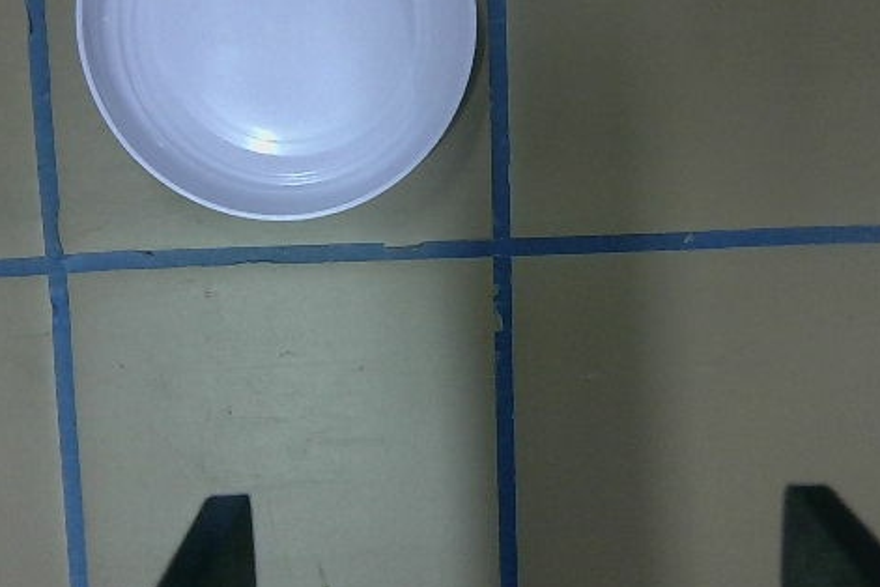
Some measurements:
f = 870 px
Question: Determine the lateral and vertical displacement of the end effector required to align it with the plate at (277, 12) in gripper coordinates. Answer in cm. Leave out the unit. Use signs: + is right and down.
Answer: (-10.3, -12.1)

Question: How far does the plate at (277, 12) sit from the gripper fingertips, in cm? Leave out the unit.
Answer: 34.6

